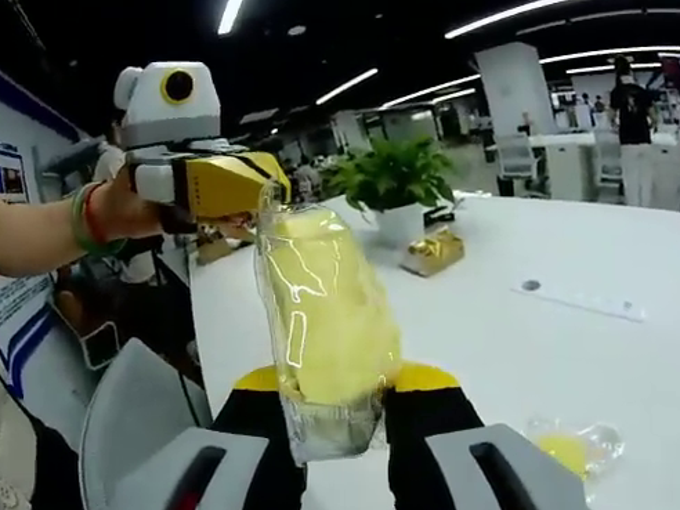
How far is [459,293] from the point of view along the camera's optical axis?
0.557 metres

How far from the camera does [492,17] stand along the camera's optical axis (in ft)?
8.368

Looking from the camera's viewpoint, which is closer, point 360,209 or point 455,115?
point 360,209

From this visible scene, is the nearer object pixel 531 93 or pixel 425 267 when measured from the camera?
pixel 425 267

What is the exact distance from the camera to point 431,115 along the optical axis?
505.5 cm

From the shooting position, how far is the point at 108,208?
0.189 metres

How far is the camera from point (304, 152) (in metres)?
5.665

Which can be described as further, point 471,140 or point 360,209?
point 471,140

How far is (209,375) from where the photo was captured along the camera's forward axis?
1.671 ft

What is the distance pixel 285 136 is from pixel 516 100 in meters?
4.665

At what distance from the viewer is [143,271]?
1072 millimetres

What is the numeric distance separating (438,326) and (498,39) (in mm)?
5817

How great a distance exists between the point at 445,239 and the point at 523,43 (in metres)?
5.737

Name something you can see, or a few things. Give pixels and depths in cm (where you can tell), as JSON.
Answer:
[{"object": "potted plant", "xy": [393, 176], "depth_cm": 76.9}, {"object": "gold box", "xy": [431, 250], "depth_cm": 65.5}, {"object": "white table", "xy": [676, 350]}, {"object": "clear plastic bag", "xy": [319, 311]}, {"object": "white power strip", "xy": [582, 300], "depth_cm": 38.4}]

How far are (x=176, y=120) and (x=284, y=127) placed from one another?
6.018 meters

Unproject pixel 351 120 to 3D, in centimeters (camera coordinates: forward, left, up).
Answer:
(541.9, -22.9, 268.5)

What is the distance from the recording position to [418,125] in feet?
17.075

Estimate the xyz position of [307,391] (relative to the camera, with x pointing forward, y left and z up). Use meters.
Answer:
(0.083, 0.010, -0.042)
